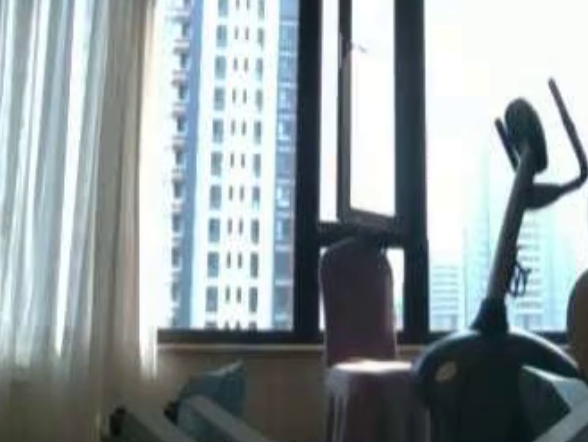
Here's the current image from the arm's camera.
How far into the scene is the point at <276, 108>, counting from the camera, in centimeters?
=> 316 centimeters.
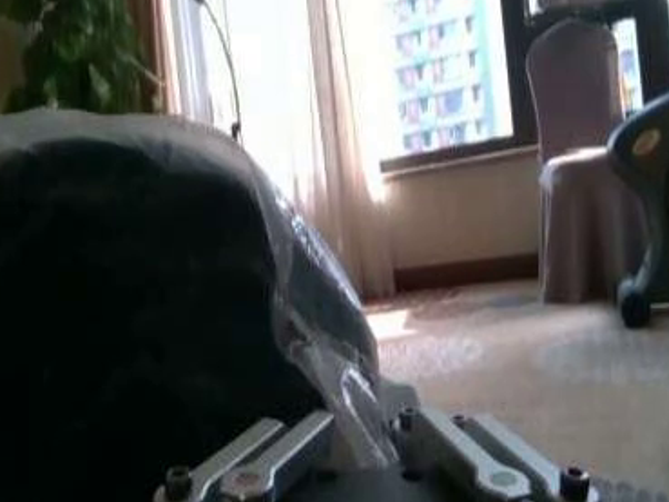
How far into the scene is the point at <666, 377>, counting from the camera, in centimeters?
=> 141 centimeters.
